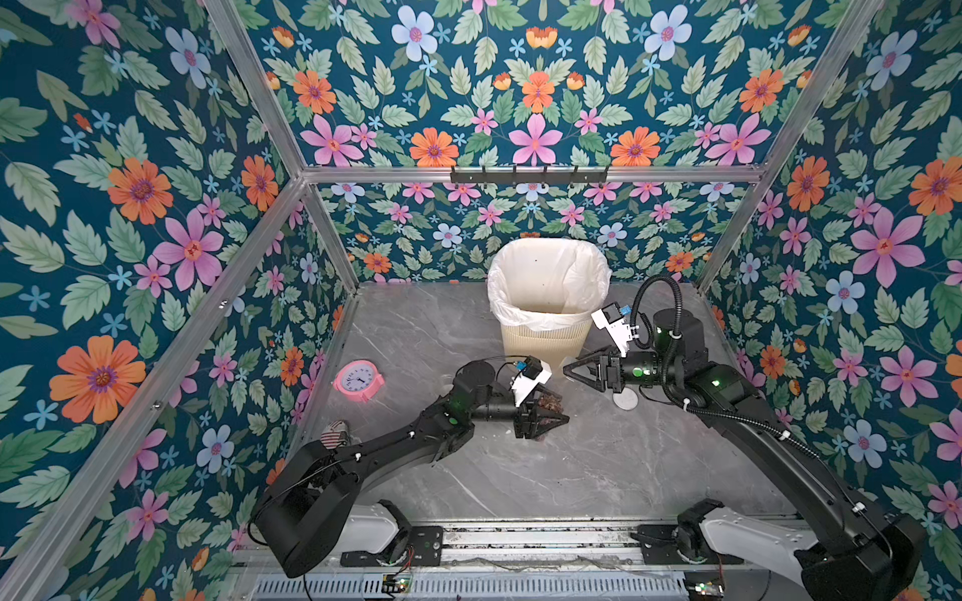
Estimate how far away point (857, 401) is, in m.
0.733
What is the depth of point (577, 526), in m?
0.786
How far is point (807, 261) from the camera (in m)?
0.845
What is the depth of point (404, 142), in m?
0.897
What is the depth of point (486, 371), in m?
0.632
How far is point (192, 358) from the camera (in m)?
0.608
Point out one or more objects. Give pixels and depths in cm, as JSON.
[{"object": "aluminium base rail", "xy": [479, 560], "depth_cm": 73.6}, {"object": "black hook rail", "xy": [483, 176], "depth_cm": 93.5}]
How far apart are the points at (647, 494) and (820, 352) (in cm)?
49.7
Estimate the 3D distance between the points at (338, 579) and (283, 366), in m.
0.497
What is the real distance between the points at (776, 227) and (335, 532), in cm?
114.5
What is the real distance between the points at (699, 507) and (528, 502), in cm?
34.1
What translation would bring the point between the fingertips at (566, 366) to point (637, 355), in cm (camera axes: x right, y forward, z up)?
10.7, -6.1, 2.6
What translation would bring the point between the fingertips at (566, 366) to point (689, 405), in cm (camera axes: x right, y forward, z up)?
15.3, -14.4, -3.7
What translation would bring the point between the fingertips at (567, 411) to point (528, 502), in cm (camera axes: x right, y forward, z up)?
-7.0, 9.9, -22.5
